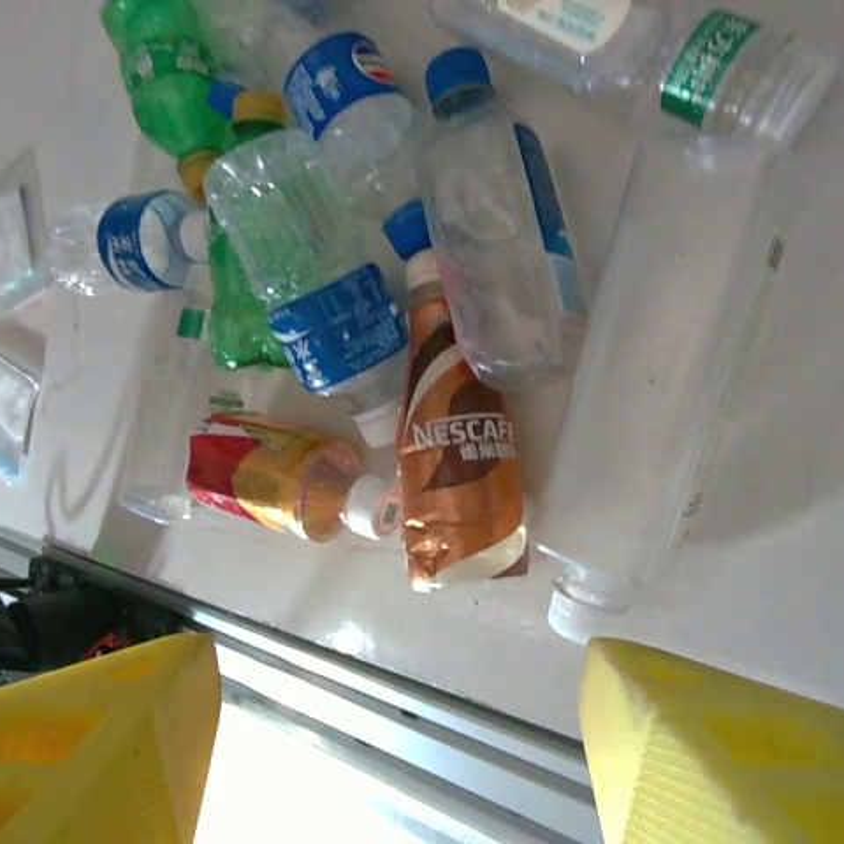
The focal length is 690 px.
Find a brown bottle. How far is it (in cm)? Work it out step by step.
Location: (461, 482)
Edge pixels: (401, 422), (508, 412)
Size in pixels = √((508 − 401)² + (422 − 412)²) = 107 px
Physical size ≈ 5.0 cm
Distance = focal length × physical size ÷ size in pixels = 690 × 5.0 ÷ 107 = 32.2 cm
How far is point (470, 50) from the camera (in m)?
0.325
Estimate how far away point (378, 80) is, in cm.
34.4
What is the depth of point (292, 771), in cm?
45.0
